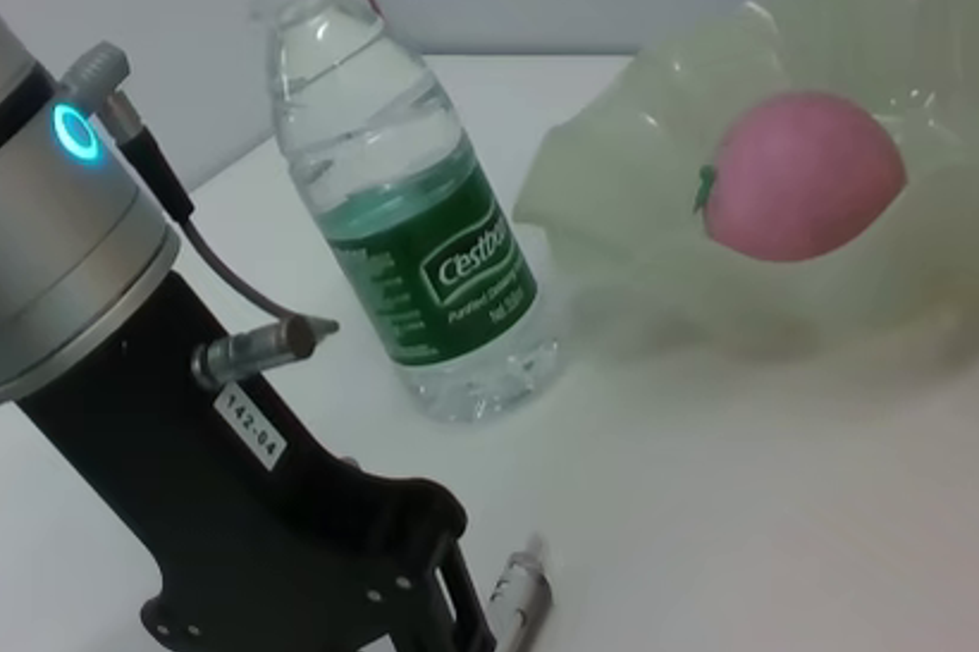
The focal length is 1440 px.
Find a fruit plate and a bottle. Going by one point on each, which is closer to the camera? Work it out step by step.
Fruit plate: at (910, 29), depth ≈ 53.7 cm
Bottle: at (373, 142), depth ≈ 46.8 cm
Depths: 46.8 < 53.7
Closer: bottle
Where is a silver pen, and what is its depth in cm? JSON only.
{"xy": [521, 595], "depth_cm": 40.4}
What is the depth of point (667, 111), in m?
0.56
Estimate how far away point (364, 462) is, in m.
0.53
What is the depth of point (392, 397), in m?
0.56
